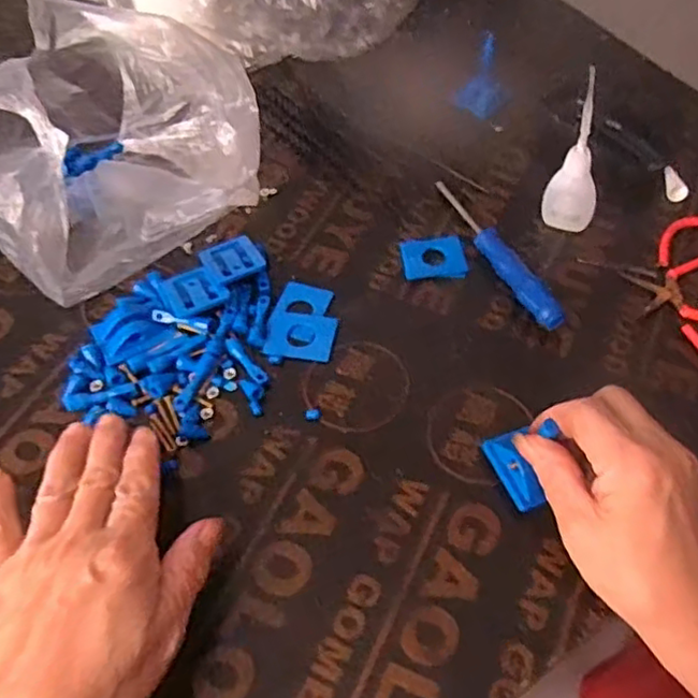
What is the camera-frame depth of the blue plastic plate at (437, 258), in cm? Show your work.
Opposite edges: (401, 262), (465, 256)
Actual size parallel to the image plane ≈ 4.5 cm
Size in the image = √((465 − 401)² + (262 − 256)²) = 64 px
Focal length ≈ 680 px
Distance from the camera = focal length × actual size / size in the image = 680 × 4.5 / 64 = 47.8 cm
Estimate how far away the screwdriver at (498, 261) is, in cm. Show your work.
Opposite edges: (435, 184), (560, 326)
Actual size parallel to the image plane ≈ 12.9 cm
Size in the image = √((560 − 435)² + (326 − 184)²) = 189 px
Distance from the camera = focal length × actual size / size in the image = 680 × 12.9 / 189 = 46.4 cm
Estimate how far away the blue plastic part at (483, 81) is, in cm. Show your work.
Opposite edges: (493, 33), (460, 109)
Actual size parallel to the image plane ≈ 6.7 cm
Size in the image = √((493 − 460)² + (109 − 33)²) = 83 px
Distance from the camera = focal length × actual size / size in the image = 680 × 6.7 / 83 = 54.9 cm
